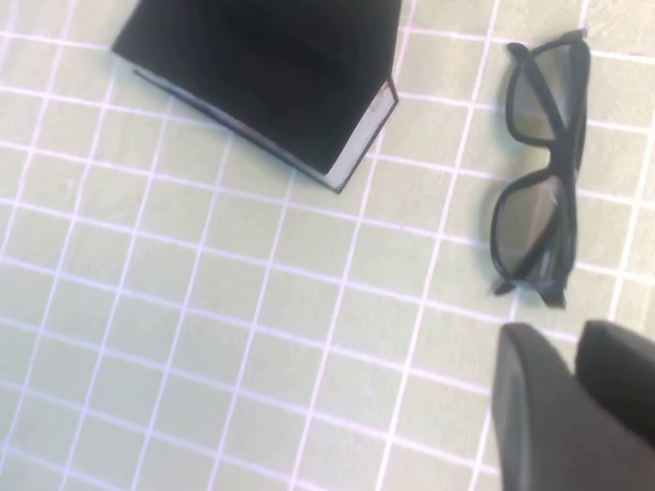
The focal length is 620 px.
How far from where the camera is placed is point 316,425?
0.363 metres

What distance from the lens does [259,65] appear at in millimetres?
361

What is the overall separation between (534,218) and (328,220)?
0.121 m

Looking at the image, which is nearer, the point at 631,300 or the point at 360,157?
the point at 631,300

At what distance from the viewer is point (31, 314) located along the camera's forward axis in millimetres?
421

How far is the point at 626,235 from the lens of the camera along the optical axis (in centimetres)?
34.0

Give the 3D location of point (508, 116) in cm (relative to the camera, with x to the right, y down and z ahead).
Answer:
(10.4, -8.1, 35.5)

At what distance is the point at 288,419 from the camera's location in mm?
368

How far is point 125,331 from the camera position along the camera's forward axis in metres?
0.402

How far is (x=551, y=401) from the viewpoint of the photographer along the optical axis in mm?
83

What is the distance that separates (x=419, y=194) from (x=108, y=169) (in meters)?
0.210

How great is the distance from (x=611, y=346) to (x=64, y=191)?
40.0 cm

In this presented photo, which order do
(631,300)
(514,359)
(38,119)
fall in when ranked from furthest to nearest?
(38,119)
(631,300)
(514,359)

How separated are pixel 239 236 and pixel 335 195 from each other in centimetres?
6.6

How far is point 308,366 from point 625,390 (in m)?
0.281

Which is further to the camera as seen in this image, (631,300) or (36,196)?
(36,196)

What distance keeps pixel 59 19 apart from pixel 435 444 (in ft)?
1.310

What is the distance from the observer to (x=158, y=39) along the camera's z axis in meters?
0.382

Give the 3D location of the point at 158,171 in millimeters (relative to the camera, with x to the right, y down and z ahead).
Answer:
(-111, -58, 413)

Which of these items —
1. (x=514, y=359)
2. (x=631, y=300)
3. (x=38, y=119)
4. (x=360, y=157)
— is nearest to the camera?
(x=514, y=359)

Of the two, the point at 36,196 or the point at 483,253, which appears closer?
the point at 483,253

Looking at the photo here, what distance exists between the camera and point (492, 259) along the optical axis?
0.354 meters

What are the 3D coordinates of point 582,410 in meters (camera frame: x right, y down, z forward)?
(0.033, 0.020, 0.080)
